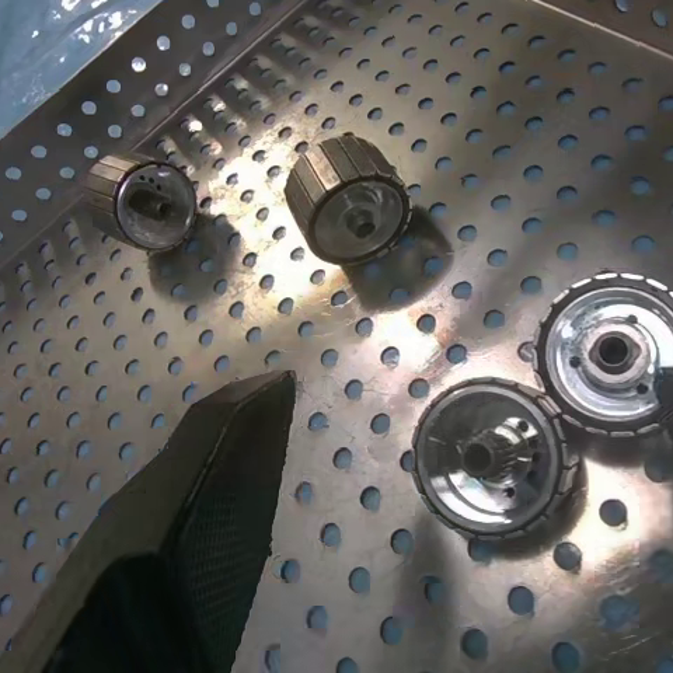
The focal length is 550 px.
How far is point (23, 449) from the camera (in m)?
0.204
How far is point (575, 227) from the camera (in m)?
0.156
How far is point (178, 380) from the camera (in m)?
0.190
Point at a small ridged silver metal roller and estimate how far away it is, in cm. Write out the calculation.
Location: (345, 192)
Edge pixels: (317, 144), (378, 254)
Size in pixels = sqrt((378 - 317)**2 + (254 - 144)**2) = 126 px
True size ~ 3.8 cm
Depth = focal length * true size / size in pixels = 550 * 3.8 / 126 = 16.6 cm
